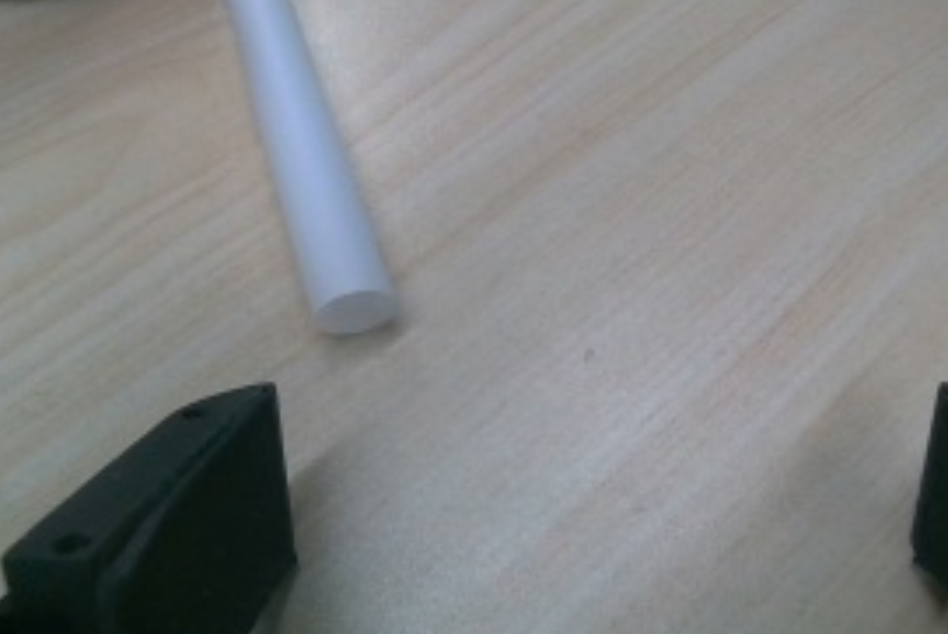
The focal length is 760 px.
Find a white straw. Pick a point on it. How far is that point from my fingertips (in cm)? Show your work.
Where the fingertips would meet: pixel (589, 425), depth ≈ 11.4 cm
White straw: pixel (348, 281), depth ≈ 11.4 cm
Ahead = object depth - fingertip depth = 11.4 - 11.4 = 0.0 cm
Right of the fingertips ≈ -3.6 cm
Down from the fingertips ≈ -2.1 cm
Total distance = sqrt(ahead^2 + right^2 + down^2) = sqrt(0.0^2 + (-3.6)^2 + (-2.1)^2) = 4.2 cm
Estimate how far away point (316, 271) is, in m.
0.115
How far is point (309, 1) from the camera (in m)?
0.155
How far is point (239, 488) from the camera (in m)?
0.076
